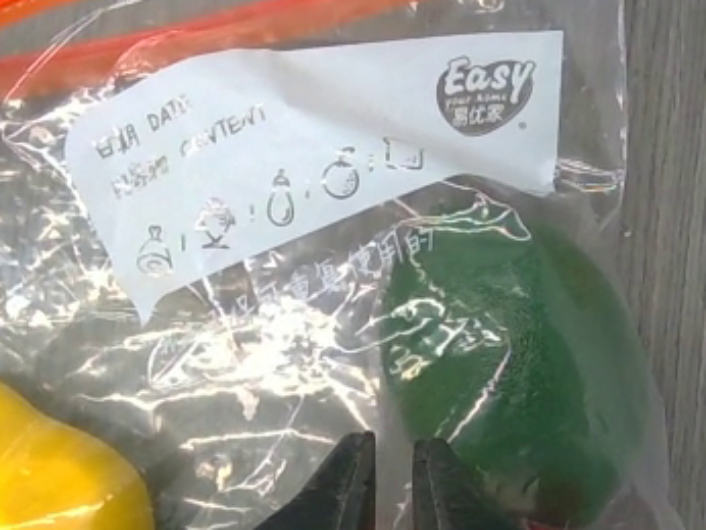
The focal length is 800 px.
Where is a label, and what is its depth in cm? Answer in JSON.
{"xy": [311, 143], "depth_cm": 19.6}
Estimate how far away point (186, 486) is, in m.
0.246
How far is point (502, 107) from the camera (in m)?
0.210
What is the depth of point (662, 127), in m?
0.256
